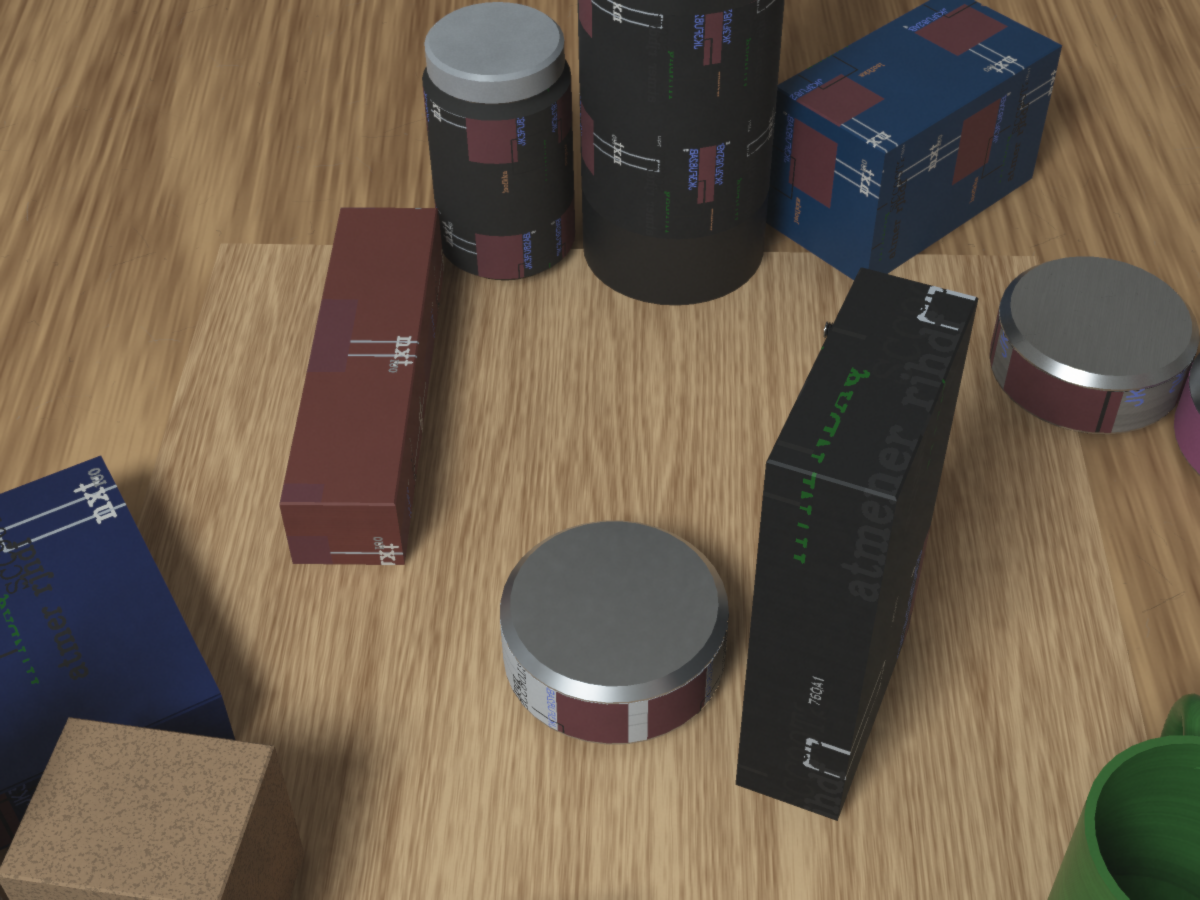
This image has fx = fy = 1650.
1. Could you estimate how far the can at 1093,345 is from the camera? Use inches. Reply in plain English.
From where the picture was taken, the can at 1093,345 is about 27.6 inches away.
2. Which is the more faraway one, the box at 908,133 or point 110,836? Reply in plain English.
Ranking the box at 908,133 and point 110,836 by depth, the farther comes out as the box at 908,133.
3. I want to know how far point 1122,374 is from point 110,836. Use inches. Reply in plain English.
The distance of point 1122,374 from point 110,836 is about 17.2 inches.
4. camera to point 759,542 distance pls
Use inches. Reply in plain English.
Along the camera's viewing axis, point 759,542 is 19.5 inches out.
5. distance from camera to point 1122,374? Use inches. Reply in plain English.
Point 1122,374 is at a depth of 27.1 inches.
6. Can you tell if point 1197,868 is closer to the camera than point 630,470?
yes
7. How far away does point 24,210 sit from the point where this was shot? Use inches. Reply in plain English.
In camera coordinates, point 24,210 has a depth of 32.6 inches.
